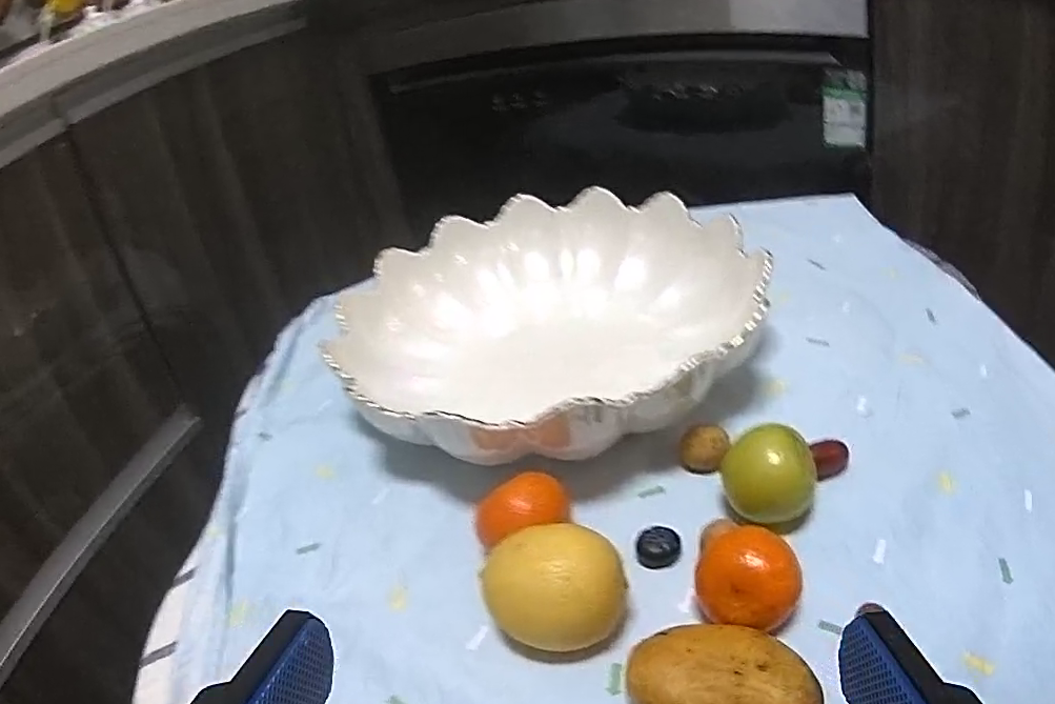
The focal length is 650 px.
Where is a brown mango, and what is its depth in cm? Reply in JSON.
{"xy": [726, 686], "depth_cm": 21.4}
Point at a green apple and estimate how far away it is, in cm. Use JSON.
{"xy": [768, 474], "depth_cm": 28.4}
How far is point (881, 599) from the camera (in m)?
0.261
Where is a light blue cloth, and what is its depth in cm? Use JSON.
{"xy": [941, 458], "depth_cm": 31.6}
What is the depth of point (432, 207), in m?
0.801
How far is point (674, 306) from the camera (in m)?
0.452
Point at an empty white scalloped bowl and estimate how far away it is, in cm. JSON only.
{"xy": [552, 332], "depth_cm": 46.0}
